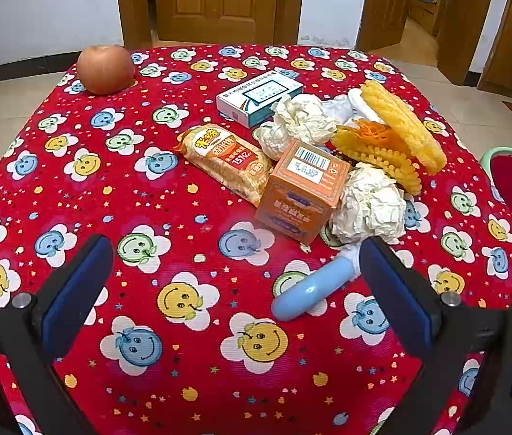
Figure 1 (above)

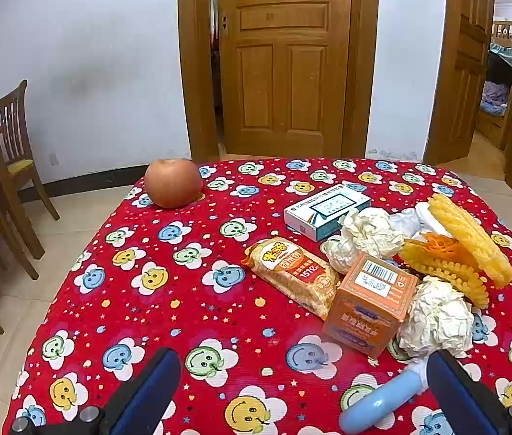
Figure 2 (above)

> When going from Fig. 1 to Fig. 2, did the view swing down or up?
Up.
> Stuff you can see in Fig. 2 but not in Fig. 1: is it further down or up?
Up.
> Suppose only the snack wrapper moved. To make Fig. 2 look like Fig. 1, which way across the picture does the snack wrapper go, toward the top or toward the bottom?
Toward the top.
